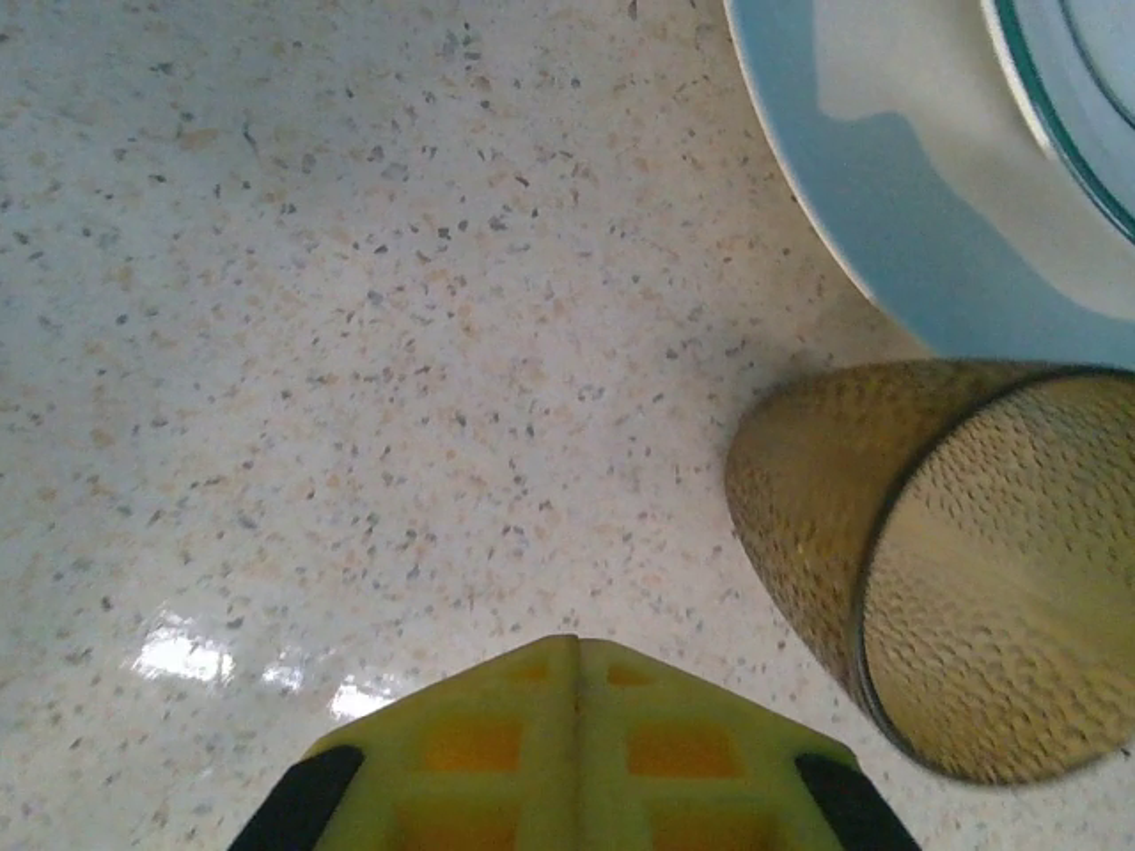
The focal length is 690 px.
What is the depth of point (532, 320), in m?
0.166
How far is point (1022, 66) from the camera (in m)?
0.128
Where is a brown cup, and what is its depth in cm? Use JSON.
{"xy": [931, 509], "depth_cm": 16.3}
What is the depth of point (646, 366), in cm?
17.4
